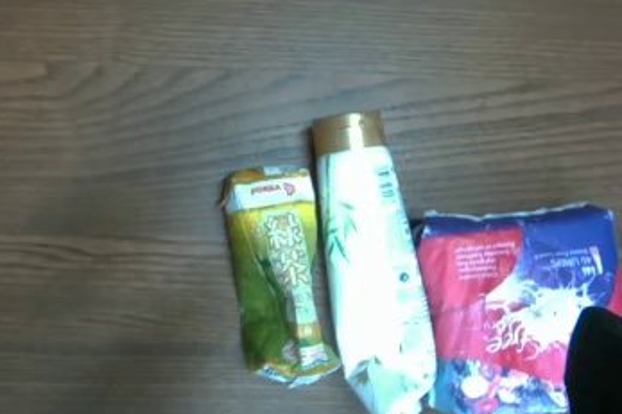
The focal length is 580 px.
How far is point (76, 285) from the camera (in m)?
0.398
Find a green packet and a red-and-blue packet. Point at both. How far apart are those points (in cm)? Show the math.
Green packet: at (271, 203), depth ~ 37.1 cm
Red-and-blue packet: at (518, 267), depth ~ 36.1 cm
Offset across the image ~ 15.9 cm
Depth offset = 37.1 - 36.1 = 1.0 cm
Total distance = sqrt(offset across the image**2 + depth offset**2) = sqrt(15.9**2 + 1.0**2) = 15.9 cm
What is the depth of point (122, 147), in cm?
41.5
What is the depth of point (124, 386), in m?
0.391
